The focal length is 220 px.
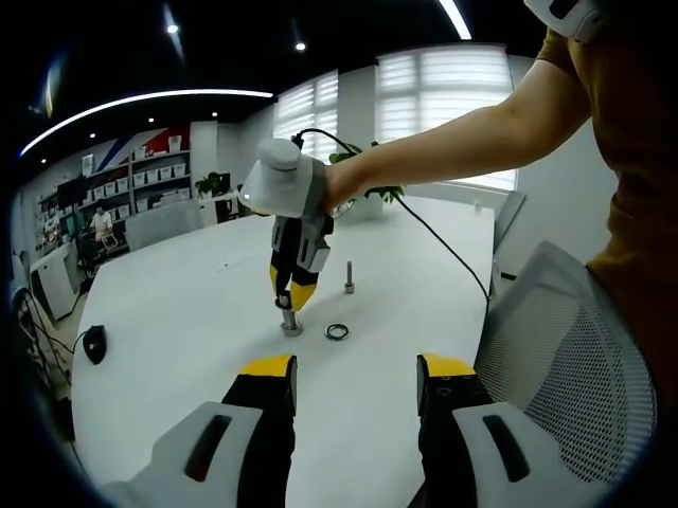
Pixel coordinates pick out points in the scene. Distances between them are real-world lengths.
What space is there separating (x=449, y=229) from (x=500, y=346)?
2.280 ft

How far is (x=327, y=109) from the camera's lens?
109.79 inches

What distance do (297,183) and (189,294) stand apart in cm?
37.8

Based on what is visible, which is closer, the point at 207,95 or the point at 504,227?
the point at 504,227

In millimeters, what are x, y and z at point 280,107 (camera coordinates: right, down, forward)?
(-1326, -2837, 3353)

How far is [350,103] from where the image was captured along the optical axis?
248.0 centimetres

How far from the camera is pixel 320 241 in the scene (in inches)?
9.66

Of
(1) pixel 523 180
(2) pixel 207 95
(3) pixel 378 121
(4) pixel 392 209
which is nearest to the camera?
(4) pixel 392 209

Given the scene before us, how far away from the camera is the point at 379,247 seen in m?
0.662

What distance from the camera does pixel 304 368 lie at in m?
0.246

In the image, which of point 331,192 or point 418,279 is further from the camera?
point 418,279

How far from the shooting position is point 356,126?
2.545 m

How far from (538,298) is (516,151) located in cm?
21.6

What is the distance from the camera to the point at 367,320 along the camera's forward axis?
0.340 metres

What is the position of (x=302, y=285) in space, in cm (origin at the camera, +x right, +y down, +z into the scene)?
(-5.7, 3.1, 25.8)

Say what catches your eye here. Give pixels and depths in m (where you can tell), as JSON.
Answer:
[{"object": "mesh office chair", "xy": [573, 350]}, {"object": "large bolt", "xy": [289, 324], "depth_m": 0.297}]

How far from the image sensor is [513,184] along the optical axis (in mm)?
1690

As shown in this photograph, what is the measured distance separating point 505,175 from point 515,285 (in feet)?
6.774
